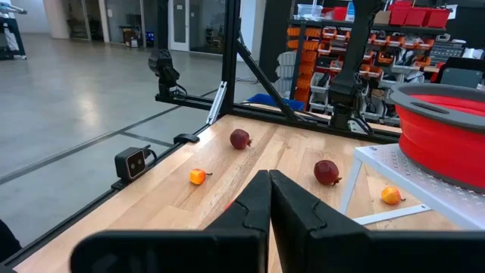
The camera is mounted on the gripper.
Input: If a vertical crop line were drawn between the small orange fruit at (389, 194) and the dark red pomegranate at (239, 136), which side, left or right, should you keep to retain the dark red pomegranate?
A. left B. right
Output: A
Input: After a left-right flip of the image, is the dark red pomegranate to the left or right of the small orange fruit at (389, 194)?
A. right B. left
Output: A
